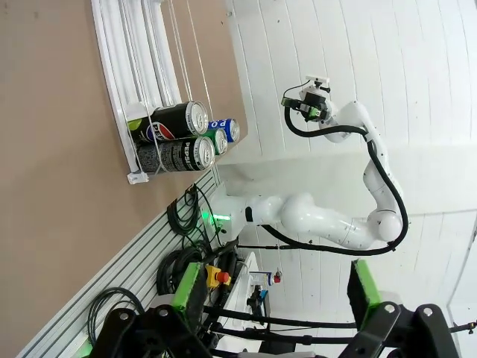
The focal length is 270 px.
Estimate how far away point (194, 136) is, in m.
0.42
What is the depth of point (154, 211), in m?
0.53
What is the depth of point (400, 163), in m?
1.71
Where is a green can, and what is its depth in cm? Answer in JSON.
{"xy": [218, 136], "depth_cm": 49.0}
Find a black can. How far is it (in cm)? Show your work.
Location: (186, 154)
Endpoints: (175, 140), (177, 171)
Size in pixels = sqrt((177 - 175)^2 + (171 - 140)^2) = 31 px
Actual size: about 5.1 cm
Distance = focal length * actual size / size in pixels = 270 * 5.1 / 31 = 44.4 cm
